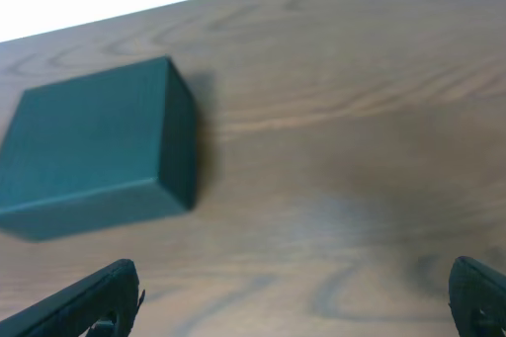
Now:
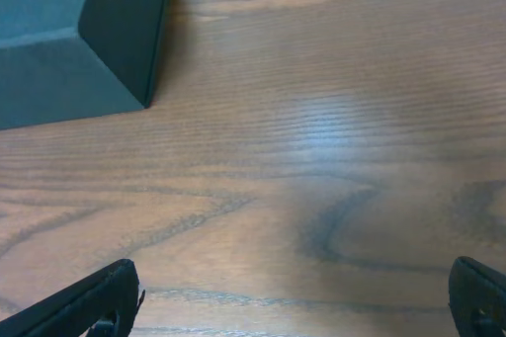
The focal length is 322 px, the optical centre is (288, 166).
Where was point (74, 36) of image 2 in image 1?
[153, 181]
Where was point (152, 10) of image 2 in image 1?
[188, 136]
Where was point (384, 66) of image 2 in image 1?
[356, 173]
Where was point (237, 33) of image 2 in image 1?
[250, 149]
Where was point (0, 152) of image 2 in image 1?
[85, 251]
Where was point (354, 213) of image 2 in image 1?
[342, 284]
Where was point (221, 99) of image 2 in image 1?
[244, 202]
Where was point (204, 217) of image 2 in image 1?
[241, 293]
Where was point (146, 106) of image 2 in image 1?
[190, 210]
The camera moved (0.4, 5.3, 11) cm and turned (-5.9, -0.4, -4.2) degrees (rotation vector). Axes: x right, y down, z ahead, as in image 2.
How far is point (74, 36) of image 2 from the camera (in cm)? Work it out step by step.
Match in image 1: (153, 181)
Lens distortion: small
Corrected for the turn = (153, 181) rotated by (5.9, 0.4, 4.2) degrees = (156, 138)
Parallax in y = 138 - 36 = 102 px
Pixels from centre = 138 - 166 = -28 px
Depth = (focal length * move down - pixels from centre * move ahead) / parallax = (322 * 5.3 - (-28) * 11) / 102 = (1706.6 - (-308)) / 102 = 2014.6 / 102 = 19.8 cm
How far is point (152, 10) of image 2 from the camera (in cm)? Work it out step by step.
Match in image 1: (188, 136)
Lens distortion: small
Corrected for the turn = (188, 136) rotated by (5.9, 0.4, 4.2) degrees = (193, 95)
Parallax in y = 95 - 10 = 85 px
Pixels from centre = 95 - 166 = -71 px
Depth = (focal length * move down - pixels from centre * move ahead) / parallax = (322 * 5.3 - (-71) * 11) / 85 = (1706.6 - (-781)) / 85 = 2487.6 / 85 = 29.3 cm
